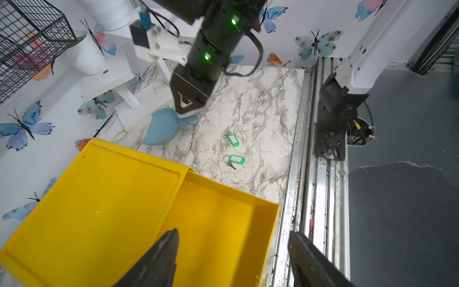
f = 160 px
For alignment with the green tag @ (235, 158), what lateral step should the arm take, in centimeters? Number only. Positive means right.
1.0

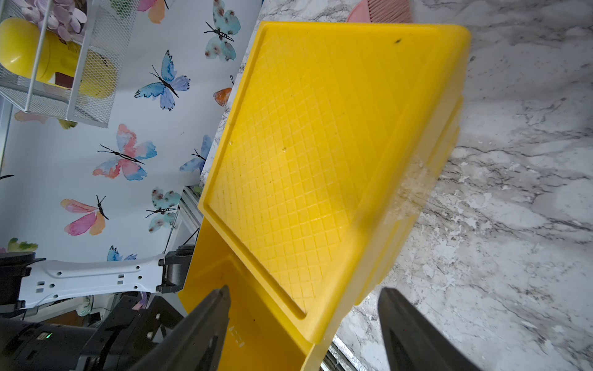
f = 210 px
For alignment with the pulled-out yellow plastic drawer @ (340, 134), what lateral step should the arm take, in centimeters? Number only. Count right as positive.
3.0

